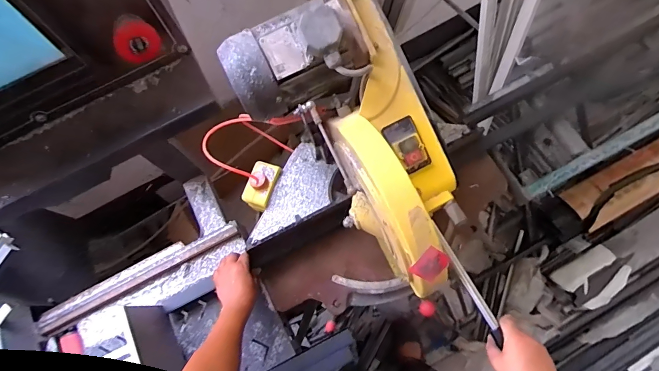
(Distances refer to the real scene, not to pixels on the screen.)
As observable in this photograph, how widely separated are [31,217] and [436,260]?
1178 mm

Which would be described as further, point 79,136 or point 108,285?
point 108,285

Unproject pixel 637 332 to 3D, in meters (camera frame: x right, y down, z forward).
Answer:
(1.087, 0.518, 1.339)

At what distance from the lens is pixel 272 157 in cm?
143.3

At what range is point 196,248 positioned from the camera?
2.764 ft

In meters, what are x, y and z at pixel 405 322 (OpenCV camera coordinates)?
(0.279, 0.506, 1.399)

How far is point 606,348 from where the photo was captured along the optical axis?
133.3cm

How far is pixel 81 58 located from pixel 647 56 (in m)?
1.246

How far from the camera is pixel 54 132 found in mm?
411

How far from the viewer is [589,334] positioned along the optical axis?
1.344 meters

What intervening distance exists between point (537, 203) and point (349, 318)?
2.743 feet

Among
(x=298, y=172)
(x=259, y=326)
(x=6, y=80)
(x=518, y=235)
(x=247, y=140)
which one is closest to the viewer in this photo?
(x=6, y=80)

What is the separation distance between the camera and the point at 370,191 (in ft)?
1.843

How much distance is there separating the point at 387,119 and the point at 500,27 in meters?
0.436

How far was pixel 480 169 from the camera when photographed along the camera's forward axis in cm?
85.4

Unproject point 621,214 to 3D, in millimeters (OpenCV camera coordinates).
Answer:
(1050, 105, 1362)

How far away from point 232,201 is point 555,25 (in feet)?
4.974

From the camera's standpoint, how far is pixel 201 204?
91.5 centimetres

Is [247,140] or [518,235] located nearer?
[247,140]

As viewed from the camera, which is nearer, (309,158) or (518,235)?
(309,158)

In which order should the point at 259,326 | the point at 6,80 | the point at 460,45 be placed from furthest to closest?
the point at 460,45, the point at 259,326, the point at 6,80

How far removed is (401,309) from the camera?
4.592 feet

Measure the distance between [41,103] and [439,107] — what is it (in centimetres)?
153.4
